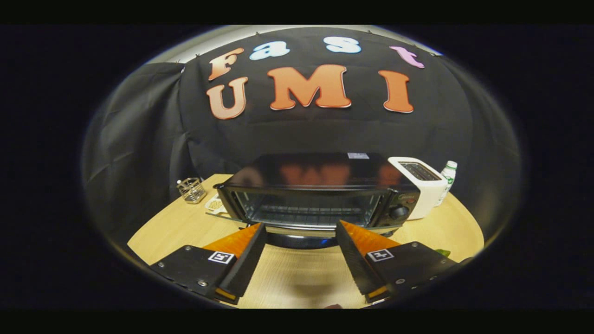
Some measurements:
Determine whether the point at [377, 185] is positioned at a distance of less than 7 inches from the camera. no
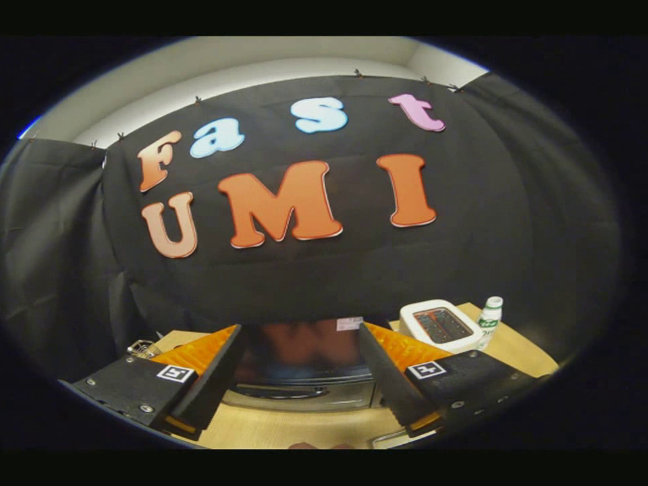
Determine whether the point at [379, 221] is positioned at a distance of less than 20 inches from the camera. no
